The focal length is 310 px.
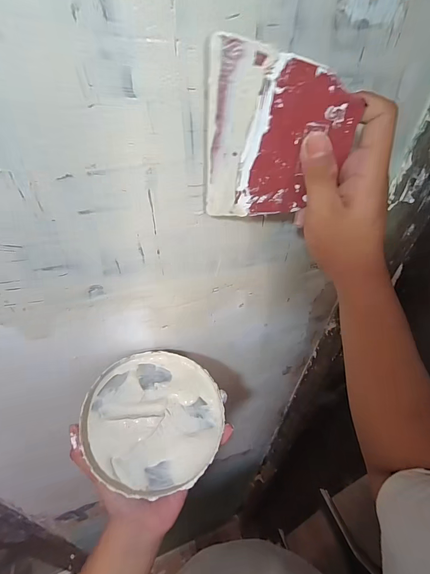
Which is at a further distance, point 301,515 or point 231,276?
point 301,515

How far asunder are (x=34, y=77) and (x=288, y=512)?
1392 mm

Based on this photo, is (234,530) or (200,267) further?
(234,530)

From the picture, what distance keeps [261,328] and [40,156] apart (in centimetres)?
34.1

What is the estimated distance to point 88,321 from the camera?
1.097ft

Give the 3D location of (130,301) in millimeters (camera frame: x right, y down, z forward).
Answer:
(-90, 16, 338)

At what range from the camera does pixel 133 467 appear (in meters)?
0.311

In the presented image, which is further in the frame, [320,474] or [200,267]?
[320,474]

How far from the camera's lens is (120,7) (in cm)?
18.5

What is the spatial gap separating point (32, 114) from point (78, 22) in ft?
0.191

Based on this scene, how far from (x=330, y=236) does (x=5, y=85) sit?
0.231 meters

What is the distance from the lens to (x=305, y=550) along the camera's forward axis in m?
0.991

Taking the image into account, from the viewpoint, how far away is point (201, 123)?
0.242 m

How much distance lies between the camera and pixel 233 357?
1.598ft

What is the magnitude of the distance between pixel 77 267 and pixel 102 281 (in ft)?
0.090

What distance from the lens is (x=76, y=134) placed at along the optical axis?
0.218 m

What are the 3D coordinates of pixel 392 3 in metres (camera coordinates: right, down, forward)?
(0.129, -0.205, 0.234)

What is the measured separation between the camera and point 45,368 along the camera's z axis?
1.179 ft

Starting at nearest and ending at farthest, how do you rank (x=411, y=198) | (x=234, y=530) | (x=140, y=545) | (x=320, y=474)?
(x=140, y=545) → (x=411, y=198) → (x=320, y=474) → (x=234, y=530)

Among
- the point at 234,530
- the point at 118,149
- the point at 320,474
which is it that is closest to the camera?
the point at 118,149

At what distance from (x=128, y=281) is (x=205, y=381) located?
0.152 metres

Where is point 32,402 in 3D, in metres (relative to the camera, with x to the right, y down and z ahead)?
(-0.222, 0.142, 0.383)

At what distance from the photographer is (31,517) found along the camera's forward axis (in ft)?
2.049
